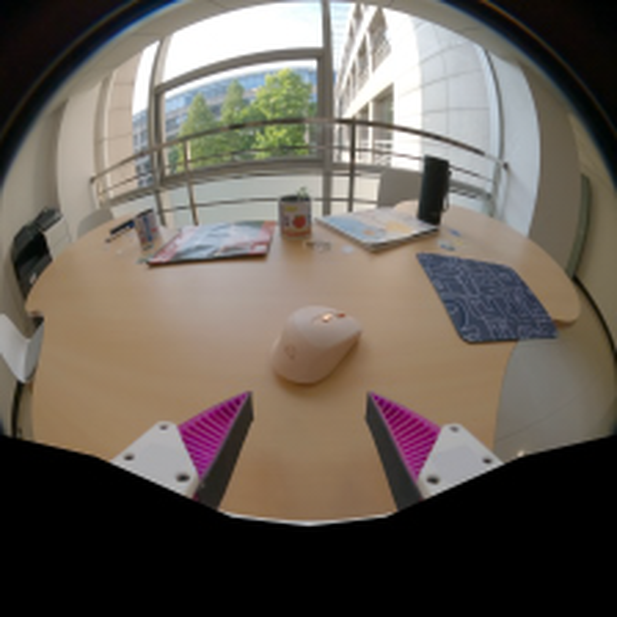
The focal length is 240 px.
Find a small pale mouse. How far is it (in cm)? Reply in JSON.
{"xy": [312, 342], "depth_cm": 23.8}
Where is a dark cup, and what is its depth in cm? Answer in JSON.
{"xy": [436, 177], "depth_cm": 54.3}
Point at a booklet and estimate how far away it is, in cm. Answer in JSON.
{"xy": [243, 238], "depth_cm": 50.5}
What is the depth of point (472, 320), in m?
0.301
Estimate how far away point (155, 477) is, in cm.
5.5
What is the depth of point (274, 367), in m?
0.245
